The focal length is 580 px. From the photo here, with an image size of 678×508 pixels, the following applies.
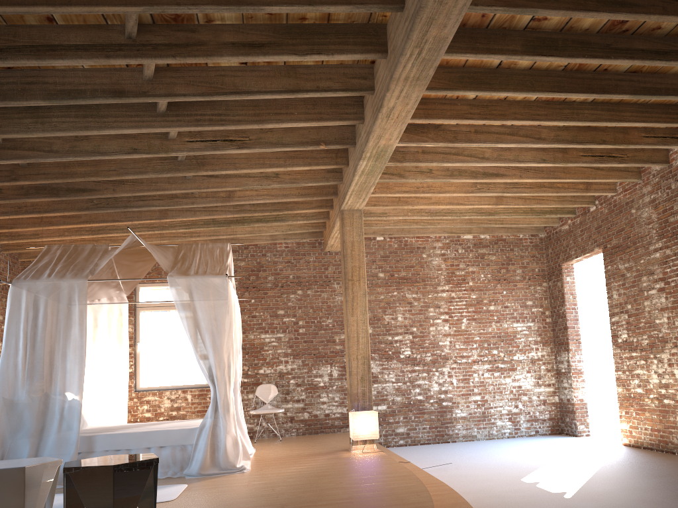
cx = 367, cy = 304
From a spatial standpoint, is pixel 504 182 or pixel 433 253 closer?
pixel 504 182

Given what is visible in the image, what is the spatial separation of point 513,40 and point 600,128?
2527 mm

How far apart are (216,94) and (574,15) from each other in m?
2.82

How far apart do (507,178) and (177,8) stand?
507cm

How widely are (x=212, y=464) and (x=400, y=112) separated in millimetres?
3938

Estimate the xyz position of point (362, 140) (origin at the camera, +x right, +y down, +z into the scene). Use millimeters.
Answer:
(-62, -1629, 5798)

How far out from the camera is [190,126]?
535cm

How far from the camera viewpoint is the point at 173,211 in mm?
8125

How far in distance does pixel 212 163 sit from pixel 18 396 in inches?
124

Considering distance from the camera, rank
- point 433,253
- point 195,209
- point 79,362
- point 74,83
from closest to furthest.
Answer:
point 74,83 → point 79,362 → point 195,209 → point 433,253

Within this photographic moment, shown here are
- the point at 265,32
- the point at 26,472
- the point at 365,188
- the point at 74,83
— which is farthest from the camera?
the point at 365,188

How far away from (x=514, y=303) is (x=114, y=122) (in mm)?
7541

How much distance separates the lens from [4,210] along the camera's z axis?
7.23m

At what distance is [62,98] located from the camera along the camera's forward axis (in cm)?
463

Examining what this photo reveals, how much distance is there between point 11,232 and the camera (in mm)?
8307

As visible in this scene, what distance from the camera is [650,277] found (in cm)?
793

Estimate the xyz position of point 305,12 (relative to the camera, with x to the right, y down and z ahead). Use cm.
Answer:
(-47, -214, 429)

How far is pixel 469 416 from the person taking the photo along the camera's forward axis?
1029 centimetres

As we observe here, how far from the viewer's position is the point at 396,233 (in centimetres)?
1045

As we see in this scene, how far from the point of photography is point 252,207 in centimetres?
831

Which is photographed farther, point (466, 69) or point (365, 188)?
point (365, 188)

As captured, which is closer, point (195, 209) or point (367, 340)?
point (367, 340)

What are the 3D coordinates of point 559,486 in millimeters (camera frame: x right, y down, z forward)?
(1960, 1862, 5967)
